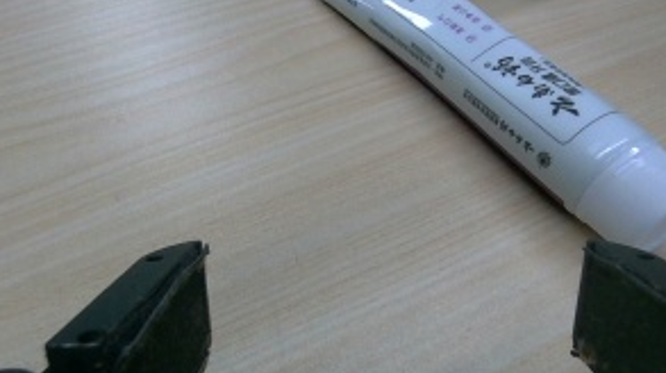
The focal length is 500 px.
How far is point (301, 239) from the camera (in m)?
0.15
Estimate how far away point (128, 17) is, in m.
0.21
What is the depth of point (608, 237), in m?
0.14
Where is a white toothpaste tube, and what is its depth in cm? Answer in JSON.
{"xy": [498, 85], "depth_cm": 15.5}
